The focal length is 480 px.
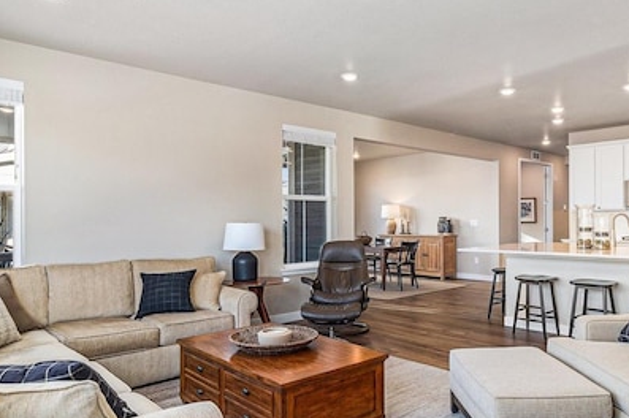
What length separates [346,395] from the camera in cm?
260

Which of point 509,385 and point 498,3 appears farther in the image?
point 498,3

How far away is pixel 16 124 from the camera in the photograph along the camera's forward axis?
4138 millimetres

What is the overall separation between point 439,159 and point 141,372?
26.2 ft

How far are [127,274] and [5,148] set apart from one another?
140 cm

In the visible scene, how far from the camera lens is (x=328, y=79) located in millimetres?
4947

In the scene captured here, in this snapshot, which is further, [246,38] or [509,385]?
[246,38]

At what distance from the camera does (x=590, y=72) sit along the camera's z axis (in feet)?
14.9

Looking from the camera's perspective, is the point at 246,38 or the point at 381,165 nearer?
the point at 246,38

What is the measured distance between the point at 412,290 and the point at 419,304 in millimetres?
1414

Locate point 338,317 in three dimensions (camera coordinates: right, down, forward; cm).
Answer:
(24, 104, 451)

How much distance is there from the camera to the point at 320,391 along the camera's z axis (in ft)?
8.15

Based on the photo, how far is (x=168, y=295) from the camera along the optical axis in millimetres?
4092

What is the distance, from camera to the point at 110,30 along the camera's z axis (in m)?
3.80

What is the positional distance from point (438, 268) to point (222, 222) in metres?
5.57

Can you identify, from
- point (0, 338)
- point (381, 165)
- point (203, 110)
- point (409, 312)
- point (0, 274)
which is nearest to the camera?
point (0, 338)

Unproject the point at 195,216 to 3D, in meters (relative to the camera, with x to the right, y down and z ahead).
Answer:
(-1.21, 0.08, 5.05)

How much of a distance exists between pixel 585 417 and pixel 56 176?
4.24 metres

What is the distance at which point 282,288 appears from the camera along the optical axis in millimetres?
5728

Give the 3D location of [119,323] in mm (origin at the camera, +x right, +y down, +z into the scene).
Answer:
(-1457, 874, 3698)

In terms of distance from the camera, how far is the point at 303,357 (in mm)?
2779

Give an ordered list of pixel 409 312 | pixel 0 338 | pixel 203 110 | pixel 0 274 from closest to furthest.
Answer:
pixel 0 338, pixel 0 274, pixel 203 110, pixel 409 312

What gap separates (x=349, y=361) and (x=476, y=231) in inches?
292
